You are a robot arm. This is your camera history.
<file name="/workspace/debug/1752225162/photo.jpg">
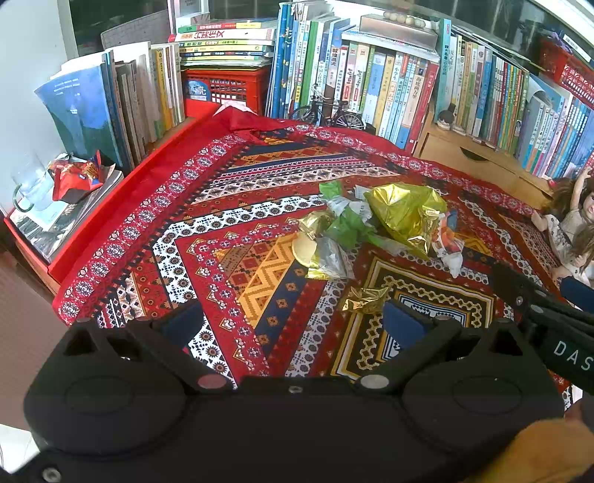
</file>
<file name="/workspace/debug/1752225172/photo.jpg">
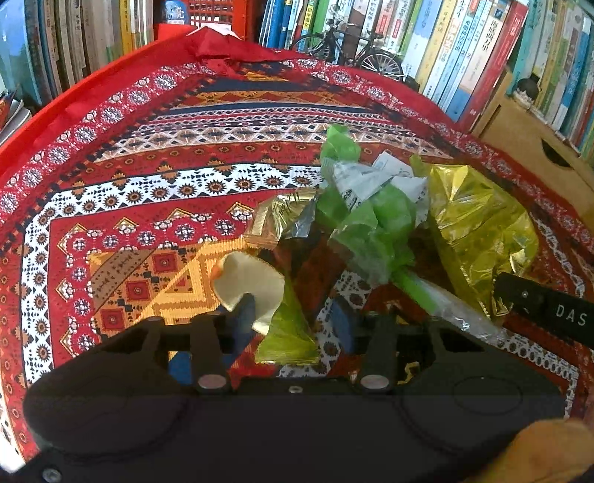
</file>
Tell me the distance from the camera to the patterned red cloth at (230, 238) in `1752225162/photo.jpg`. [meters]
0.414 metres.

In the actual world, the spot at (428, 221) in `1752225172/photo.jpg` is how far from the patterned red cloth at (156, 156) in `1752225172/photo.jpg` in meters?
0.241 metres.

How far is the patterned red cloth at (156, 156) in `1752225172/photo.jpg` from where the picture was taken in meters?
0.234 metres.

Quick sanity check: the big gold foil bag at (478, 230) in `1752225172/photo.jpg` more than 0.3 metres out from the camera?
No.

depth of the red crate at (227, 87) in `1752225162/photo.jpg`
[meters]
0.588 metres.

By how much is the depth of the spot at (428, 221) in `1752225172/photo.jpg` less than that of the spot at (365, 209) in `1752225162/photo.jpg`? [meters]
0.207 metres.

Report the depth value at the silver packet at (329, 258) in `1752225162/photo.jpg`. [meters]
0.350 metres.

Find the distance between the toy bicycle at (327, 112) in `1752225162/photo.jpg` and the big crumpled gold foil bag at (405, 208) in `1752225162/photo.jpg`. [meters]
0.325 metres.

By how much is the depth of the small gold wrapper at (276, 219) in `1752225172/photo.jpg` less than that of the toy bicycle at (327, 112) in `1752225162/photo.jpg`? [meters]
0.418 metres.

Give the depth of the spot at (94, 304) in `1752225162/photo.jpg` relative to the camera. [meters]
0.313 metres.

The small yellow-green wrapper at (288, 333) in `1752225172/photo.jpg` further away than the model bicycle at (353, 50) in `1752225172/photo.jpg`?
No.

